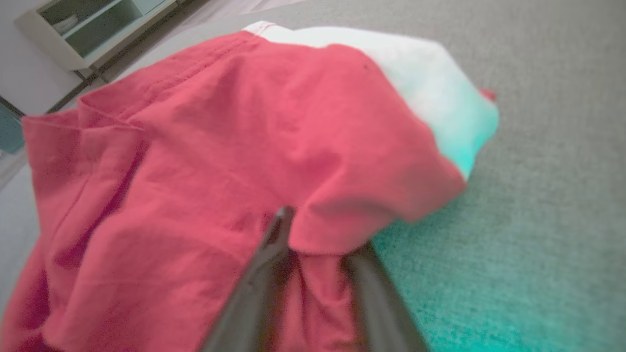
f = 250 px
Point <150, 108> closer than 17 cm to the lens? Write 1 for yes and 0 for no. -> 1
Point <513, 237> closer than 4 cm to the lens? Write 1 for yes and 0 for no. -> 0
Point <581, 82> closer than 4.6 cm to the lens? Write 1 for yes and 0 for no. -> 0
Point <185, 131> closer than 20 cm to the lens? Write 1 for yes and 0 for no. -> 1
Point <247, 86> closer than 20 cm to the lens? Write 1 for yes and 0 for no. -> 1
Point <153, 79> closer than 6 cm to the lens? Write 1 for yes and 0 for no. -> 0
